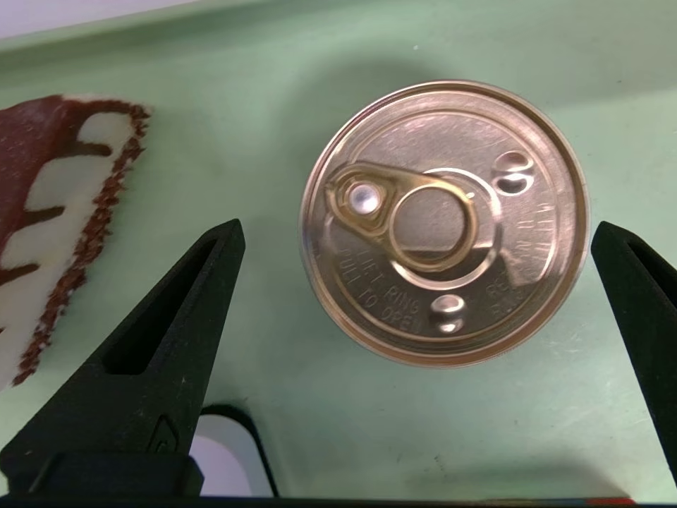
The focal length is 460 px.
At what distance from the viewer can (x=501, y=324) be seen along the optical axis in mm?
108

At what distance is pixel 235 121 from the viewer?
13.8 centimetres

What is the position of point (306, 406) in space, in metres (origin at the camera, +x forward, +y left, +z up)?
(0.156, 0.011, -0.051)

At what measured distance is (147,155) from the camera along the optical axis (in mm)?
142

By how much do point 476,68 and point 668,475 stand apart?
0.512 feet

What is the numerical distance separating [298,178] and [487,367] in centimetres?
8.7

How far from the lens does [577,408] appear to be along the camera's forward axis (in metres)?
0.149

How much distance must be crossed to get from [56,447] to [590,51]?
152mm

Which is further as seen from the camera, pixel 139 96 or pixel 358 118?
pixel 139 96

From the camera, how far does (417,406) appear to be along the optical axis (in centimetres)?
15.3

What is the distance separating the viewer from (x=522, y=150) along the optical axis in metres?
0.100

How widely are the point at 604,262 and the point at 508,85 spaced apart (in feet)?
0.191

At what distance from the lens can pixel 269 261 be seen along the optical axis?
14.6 centimetres

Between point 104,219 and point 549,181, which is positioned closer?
point 549,181

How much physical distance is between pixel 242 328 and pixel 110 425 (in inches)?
3.35

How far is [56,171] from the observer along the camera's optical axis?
10.5cm

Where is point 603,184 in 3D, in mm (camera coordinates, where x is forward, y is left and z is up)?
(133, -81, 21)

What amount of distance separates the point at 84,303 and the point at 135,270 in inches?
0.80

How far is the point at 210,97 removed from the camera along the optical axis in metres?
0.137

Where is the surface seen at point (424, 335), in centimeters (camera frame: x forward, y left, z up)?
(11.1, -2.1, -2.0)

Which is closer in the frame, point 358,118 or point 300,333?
point 358,118
